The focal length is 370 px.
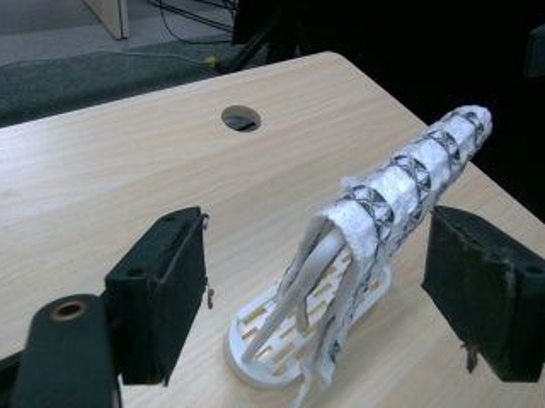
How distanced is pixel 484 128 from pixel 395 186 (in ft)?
0.302

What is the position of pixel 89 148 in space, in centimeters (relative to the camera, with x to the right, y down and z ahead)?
(-18.5, -5.6, 38.2)

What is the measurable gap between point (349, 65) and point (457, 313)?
0.578 m

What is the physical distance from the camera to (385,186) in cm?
14.9

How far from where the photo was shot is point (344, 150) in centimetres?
46.4

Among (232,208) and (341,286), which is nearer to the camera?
(341,286)

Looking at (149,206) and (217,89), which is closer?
(149,206)

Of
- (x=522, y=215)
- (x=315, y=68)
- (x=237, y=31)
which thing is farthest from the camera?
(x=237, y=31)

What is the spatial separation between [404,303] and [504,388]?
0.110 m

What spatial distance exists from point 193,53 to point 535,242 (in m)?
1.529

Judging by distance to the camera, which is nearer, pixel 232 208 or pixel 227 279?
pixel 227 279

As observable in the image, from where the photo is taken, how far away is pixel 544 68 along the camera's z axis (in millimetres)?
186

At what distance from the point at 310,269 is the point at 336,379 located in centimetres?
19.3

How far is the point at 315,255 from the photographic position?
140 mm

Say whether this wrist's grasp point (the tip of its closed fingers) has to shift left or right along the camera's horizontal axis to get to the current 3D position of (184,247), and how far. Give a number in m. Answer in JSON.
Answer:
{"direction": "left", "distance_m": 0.034}

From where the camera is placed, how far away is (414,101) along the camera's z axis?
3.455 ft

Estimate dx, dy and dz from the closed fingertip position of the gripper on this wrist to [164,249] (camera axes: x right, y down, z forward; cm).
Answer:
(-3.7, 0.2, -3.6)

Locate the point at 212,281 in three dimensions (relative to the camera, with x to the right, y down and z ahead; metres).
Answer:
(-0.052, 0.067, 0.322)

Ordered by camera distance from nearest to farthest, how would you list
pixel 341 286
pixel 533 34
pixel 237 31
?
pixel 341 286 < pixel 533 34 < pixel 237 31

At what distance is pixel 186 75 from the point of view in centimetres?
152.2

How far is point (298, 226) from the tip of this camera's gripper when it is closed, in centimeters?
26.5

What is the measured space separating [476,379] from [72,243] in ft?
1.208

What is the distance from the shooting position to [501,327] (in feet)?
0.218

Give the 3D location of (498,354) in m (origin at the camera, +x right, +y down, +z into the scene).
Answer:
(0.043, 0.029, 0.068)

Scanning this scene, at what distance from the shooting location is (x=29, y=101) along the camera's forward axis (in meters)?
1.258

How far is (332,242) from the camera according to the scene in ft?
0.450

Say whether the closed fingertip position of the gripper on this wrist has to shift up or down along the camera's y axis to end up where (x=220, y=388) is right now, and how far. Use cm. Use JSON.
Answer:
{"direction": "down", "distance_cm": 12.8}
